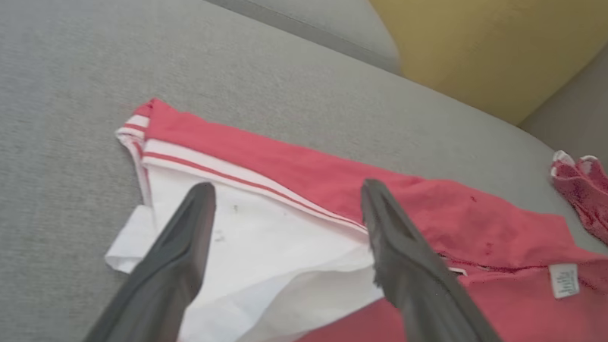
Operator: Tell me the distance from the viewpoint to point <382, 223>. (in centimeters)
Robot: 9.0 centimeters
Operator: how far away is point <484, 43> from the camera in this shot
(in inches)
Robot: 27.4 inches
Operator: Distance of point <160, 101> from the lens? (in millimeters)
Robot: 235 millimeters
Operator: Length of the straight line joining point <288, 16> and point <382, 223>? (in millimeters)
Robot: 588 millimeters
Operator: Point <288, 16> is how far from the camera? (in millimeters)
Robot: 610 millimeters
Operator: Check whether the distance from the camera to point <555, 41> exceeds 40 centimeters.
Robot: yes
